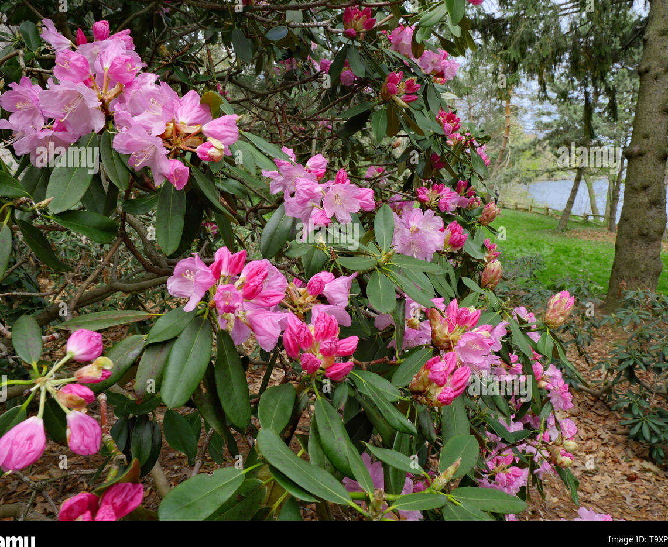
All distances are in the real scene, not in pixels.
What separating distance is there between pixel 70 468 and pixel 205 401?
2456 millimetres

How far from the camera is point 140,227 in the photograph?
4.64 ft

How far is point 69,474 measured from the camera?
1.26m

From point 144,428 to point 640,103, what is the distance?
21.1ft

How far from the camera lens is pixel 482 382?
1.27 metres

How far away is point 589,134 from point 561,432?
6.54 metres

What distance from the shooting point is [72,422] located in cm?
60

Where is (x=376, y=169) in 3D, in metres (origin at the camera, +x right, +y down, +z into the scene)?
(0.35, -0.85, 3.47)

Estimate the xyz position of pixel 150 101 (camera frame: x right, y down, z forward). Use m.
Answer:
(-0.35, -0.33, 0.80)

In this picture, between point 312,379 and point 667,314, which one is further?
point 667,314

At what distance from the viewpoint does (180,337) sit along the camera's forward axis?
0.72 m

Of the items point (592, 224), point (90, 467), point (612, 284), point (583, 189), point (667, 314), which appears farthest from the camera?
point (583, 189)

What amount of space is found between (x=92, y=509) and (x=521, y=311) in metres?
1.52

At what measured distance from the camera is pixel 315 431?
30.1 inches

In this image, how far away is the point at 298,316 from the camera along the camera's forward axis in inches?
36.2

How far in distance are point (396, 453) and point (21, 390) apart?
0.81 m

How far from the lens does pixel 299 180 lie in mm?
1052

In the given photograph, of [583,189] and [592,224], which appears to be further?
[583,189]

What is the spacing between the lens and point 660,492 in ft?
9.82

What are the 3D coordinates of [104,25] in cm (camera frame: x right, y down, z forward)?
(-54, -58, 97)

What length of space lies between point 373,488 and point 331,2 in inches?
69.7

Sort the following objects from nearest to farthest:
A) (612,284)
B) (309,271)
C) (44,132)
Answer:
1. (44,132)
2. (309,271)
3. (612,284)
